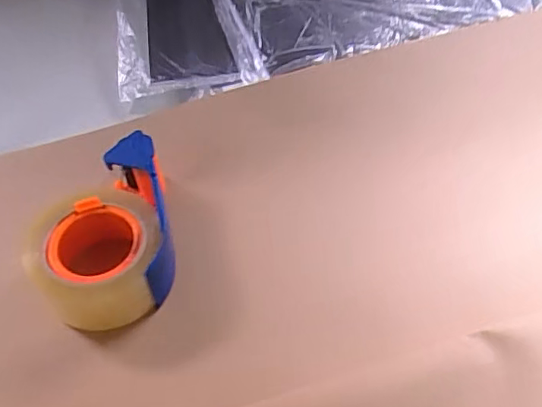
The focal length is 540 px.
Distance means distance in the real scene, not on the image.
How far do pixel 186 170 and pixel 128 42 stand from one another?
6.57 inches

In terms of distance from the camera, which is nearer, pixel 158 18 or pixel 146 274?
pixel 146 274

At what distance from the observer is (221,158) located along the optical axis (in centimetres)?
55.3

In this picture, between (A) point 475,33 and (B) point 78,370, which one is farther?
(A) point 475,33

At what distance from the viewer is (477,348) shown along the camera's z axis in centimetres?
39.0

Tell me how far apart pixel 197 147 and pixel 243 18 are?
173mm

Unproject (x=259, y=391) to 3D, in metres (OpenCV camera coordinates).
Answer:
(-0.008, 0.131, 0.379)

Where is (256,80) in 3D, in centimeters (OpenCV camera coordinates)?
(-1.5, -12.7, 56.4)

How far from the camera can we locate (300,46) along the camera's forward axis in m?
0.584

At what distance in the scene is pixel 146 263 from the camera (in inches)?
16.06

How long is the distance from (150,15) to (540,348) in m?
0.536

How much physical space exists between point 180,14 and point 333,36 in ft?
0.585

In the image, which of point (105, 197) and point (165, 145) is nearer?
point (105, 197)

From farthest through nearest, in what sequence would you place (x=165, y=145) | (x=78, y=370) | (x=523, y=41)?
(x=523, y=41), (x=165, y=145), (x=78, y=370)

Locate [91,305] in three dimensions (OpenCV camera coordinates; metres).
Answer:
(-0.137, 0.078, 0.414)

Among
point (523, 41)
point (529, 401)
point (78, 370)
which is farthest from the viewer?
point (523, 41)

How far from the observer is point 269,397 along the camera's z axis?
1.226 ft

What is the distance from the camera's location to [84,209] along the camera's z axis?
1.447 feet

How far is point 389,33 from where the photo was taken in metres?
0.598

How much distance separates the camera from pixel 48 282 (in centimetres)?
42.0

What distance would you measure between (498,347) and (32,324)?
0.360m

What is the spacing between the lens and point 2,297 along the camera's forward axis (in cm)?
46.2

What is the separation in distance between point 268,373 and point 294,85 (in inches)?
12.14
